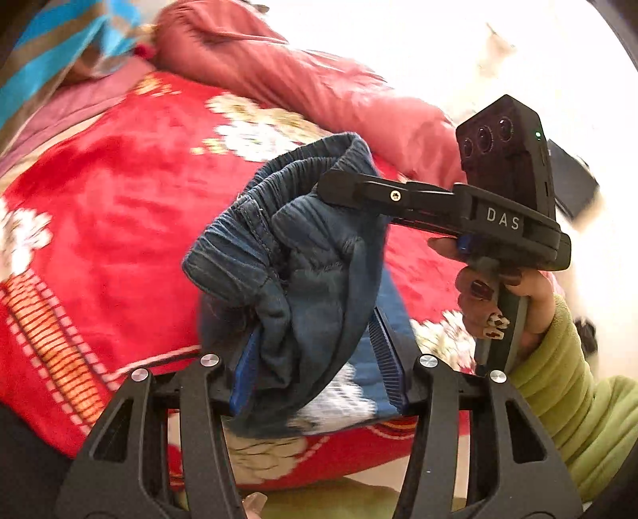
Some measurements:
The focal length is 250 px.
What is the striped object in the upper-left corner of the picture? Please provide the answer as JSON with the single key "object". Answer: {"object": "striped fabric"}
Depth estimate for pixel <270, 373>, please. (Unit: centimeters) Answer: 10.8cm.
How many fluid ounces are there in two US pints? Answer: There are 32 US fluid ounces in two US pints.
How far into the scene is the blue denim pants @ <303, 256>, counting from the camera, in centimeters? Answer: 11.5cm.
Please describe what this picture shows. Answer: A person in a green sleeve holds a black hand-held gripper device marked "DAS", while a bunched-up piece of blue denim is handled above a red floral fabric, with the black jaws of another gripper in the foreground.
